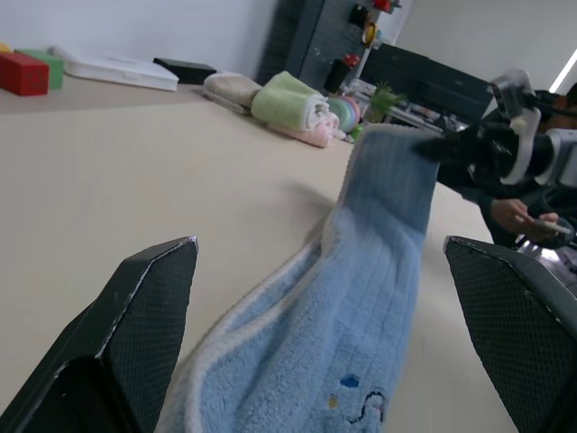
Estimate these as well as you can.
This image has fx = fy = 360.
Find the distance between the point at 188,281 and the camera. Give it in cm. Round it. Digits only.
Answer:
10
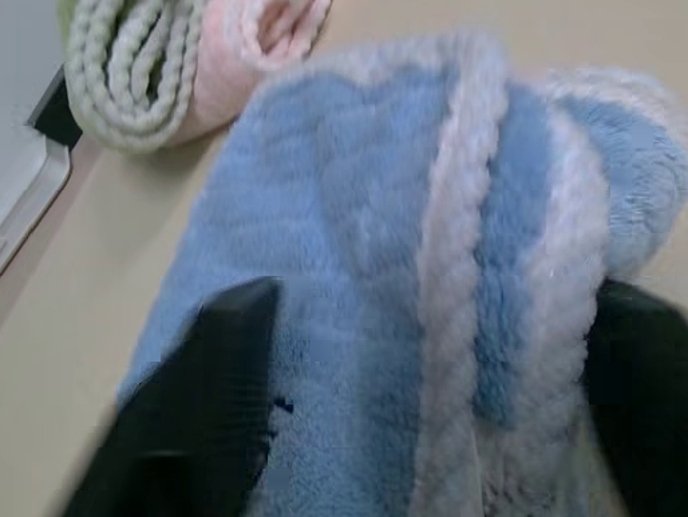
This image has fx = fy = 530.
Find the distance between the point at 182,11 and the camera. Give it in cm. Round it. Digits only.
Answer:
27
